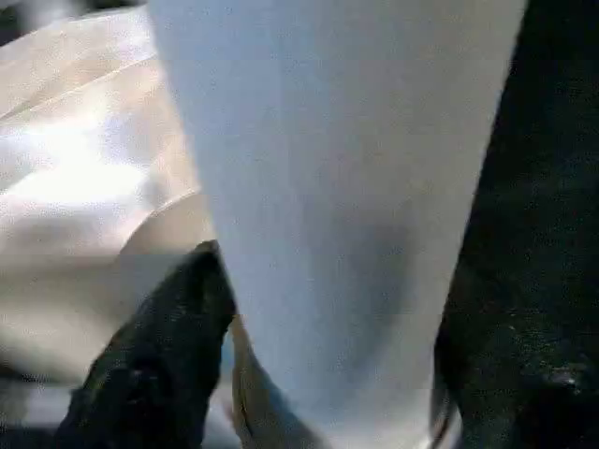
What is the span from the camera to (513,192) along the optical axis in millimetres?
217

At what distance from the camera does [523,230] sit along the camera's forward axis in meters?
0.194

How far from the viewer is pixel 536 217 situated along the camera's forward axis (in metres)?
0.200

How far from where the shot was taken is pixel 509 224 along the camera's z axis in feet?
0.653

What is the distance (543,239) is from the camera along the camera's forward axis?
0.619 ft

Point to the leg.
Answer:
[328, 140]

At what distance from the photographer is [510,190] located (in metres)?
0.218
